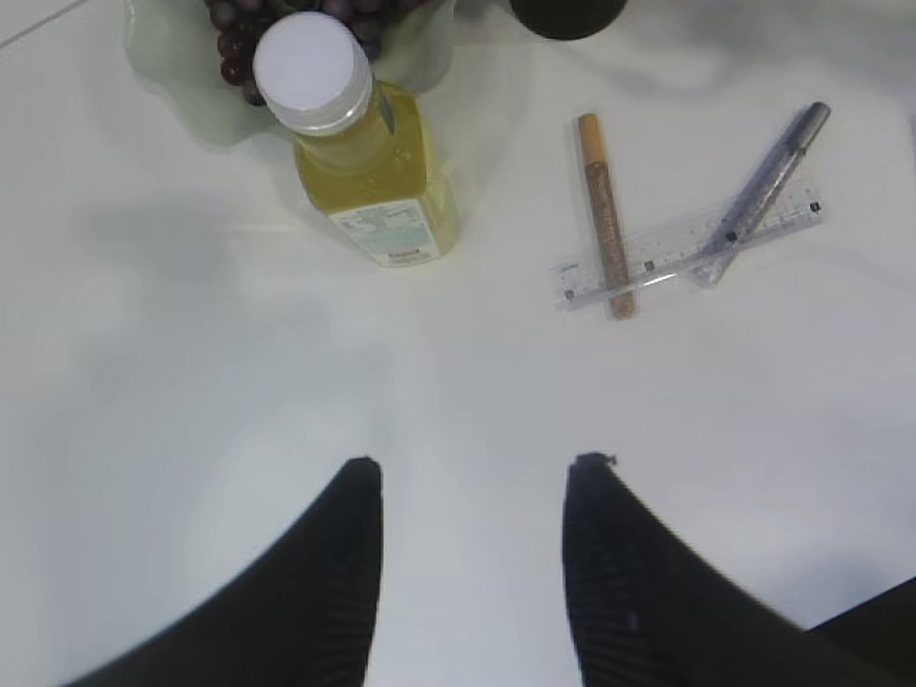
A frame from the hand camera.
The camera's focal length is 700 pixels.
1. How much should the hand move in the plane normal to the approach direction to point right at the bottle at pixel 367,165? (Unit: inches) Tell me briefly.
Move the gripper 1.7 inches left and 1.1 inches up.
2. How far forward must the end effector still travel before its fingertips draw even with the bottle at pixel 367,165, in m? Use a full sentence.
The approach depth from the fingertips to the bottle at pixel 367,165 is about 0.202 meters.
